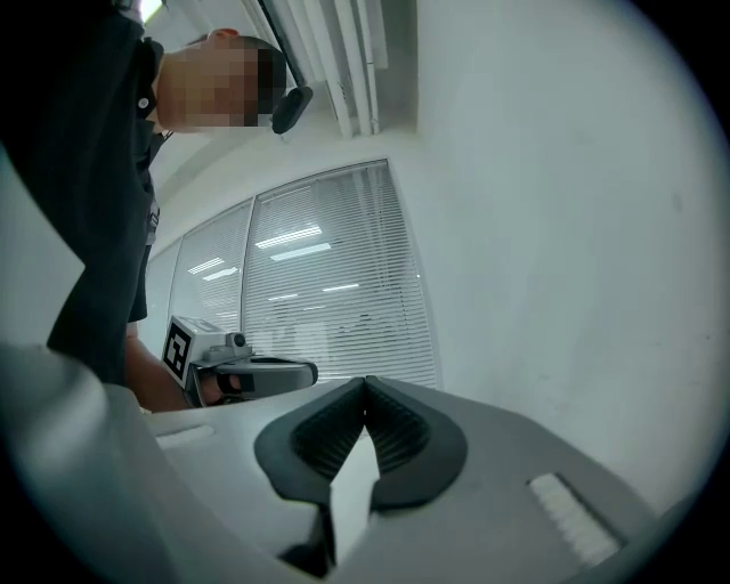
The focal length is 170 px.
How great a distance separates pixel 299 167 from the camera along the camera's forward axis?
1.223 meters

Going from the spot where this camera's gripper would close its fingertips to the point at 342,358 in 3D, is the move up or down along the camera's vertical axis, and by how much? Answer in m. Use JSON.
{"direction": "down", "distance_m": 0.294}

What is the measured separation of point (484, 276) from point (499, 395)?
0.579 metres

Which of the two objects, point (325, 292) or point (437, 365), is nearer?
point (437, 365)

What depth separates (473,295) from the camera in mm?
810

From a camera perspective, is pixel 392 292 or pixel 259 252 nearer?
pixel 392 292

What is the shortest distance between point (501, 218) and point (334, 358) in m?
0.968

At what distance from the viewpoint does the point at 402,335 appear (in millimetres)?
830

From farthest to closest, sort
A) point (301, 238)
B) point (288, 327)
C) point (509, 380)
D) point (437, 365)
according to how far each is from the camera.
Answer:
1. point (301, 238)
2. point (288, 327)
3. point (437, 365)
4. point (509, 380)

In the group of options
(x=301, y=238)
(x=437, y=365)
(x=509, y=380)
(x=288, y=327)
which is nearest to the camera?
(x=509, y=380)

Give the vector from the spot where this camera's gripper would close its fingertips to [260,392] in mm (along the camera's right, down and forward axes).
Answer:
(-96, 47, 32)

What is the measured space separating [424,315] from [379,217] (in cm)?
63.1

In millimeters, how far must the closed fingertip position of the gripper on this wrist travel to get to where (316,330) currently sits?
841

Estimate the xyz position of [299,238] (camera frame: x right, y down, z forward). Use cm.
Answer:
(-43.2, -33.0, 104.9)

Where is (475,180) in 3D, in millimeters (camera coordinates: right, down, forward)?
(488, -492, 627)

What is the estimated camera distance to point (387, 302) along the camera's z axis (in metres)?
0.878

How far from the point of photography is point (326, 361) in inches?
33.13

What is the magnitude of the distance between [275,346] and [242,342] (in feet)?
2.667

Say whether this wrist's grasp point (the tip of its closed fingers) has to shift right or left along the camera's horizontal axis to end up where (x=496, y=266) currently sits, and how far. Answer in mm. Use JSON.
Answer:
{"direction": "right", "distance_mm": 561}

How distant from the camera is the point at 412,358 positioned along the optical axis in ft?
2.622

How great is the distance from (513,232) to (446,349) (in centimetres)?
59.5

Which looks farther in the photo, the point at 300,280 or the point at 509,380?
the point at 300,280

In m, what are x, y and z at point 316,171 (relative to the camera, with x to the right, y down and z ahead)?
(-0.385, -0.914, 1.155)

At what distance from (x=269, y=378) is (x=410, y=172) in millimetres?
1331

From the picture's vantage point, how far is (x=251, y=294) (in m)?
1.006

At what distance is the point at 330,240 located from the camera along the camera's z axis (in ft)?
3.322

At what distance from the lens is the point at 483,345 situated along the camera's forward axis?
0.753 meters
